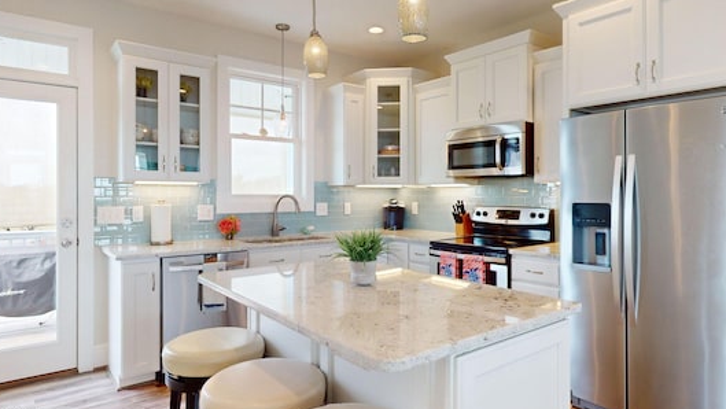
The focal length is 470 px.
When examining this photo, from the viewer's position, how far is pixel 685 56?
7.75 ft

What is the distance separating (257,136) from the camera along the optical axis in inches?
168

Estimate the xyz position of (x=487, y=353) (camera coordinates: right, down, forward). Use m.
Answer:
(0.35, 0.42, 1.32)

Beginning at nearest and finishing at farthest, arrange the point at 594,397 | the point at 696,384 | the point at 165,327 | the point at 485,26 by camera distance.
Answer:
the point at 696,384
the point at 594,397
the point at 165,327
the point at 485,26

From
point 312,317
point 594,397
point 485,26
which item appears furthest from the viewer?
point 485,26

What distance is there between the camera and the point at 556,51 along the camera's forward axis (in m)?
3.30

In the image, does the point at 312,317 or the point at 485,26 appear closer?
the point at 312,317

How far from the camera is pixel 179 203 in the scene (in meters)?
3.83

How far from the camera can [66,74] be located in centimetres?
338

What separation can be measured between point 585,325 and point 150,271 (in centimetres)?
277

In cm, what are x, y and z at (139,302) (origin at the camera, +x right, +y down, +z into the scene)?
(-149, 65, 318)

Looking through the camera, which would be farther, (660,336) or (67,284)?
(67,284)

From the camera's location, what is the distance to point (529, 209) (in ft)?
12.6

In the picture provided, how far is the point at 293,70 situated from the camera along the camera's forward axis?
4303mm

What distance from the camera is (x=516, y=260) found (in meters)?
3.17

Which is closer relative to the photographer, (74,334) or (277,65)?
(74,334)

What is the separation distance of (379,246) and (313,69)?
904 millimetres

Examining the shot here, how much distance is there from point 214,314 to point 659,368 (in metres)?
2.78

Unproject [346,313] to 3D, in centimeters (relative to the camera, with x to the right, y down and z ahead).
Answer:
(-5, 34, 149)

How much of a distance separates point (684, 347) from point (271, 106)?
141 inches

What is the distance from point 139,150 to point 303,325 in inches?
106

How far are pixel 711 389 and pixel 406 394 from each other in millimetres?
1757

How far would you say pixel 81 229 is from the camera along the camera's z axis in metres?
3.44
